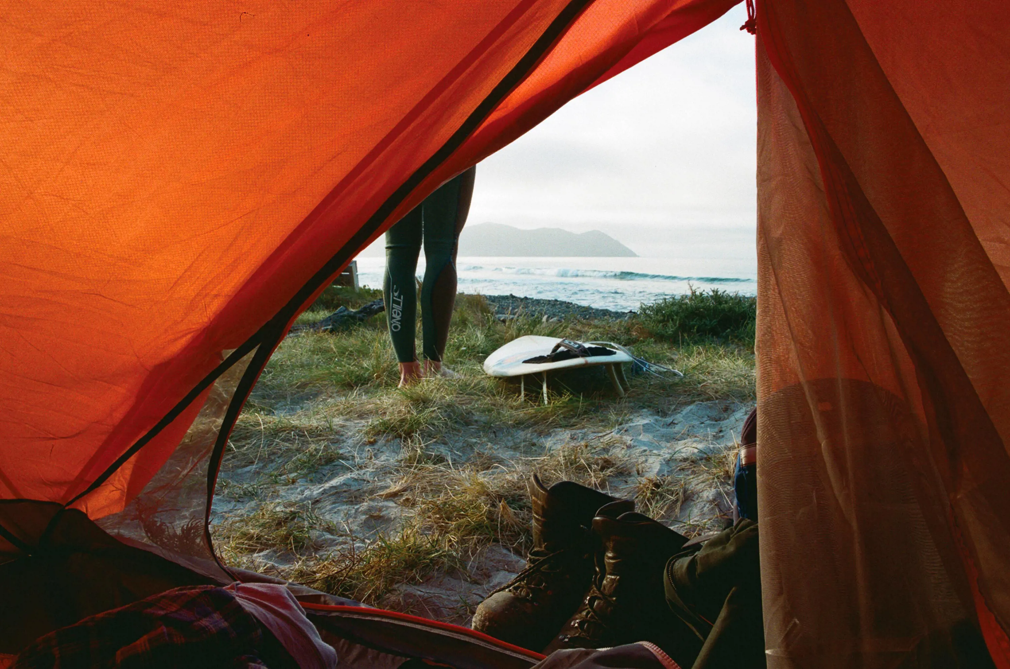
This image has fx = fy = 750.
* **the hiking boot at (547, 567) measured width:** 9.6 centimeters
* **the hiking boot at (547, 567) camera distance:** 110.0 centimeters
